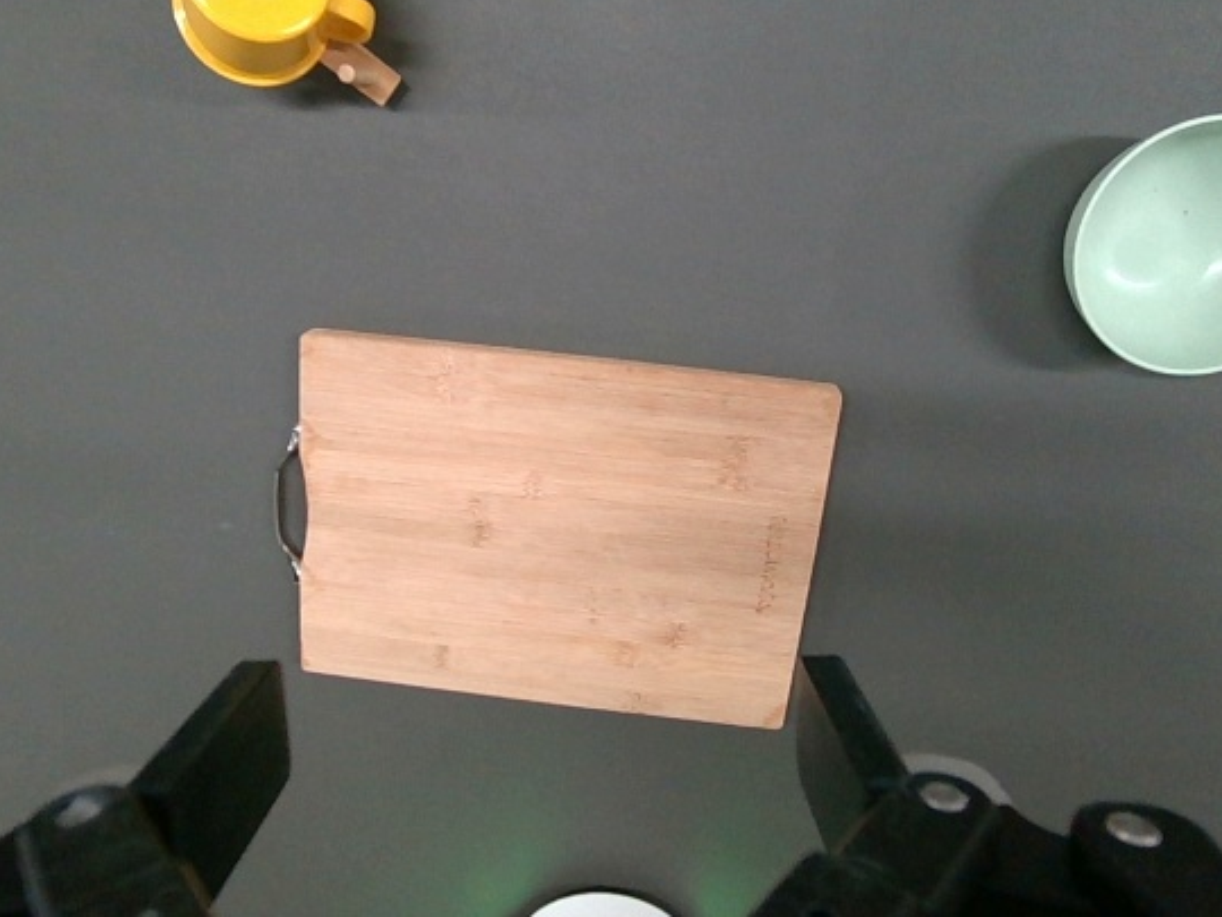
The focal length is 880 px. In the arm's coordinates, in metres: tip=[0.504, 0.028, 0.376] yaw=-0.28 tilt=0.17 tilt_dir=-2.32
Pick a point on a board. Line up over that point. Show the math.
Board: pixel (564, 530)
Going straight down, the gripper lands at: (629, 337)
Gap right in the picture ≈ -0.043 m
Gap up in the picture ≈ -0.123 m
Picture right, in the arm's axes = (cos(yaw), sin(yaw)) = (cos(-0.28), sin(-0.28)) = (0.961, -0.276)
Picture up, in the arm's axes = (-sin(yaw), cos(yaw)) = (0.276, 0.961)
Move = gap right × picture right + gap up × picture up = -0.043 × (0.961, -0.276) + (-0.123) × (0.276, 0.961) = (-0.075, -0.106) m
Target = tip + move = (0.504, 0.028) + (-0.075, -0.106) = (0.429, -0.078) m
Length of the move = √((-0.075)² + (-0.106)²) = 0.130 m
Lined up before moving (within 0.02 m)? 0.130 ≥ 0.02, so no
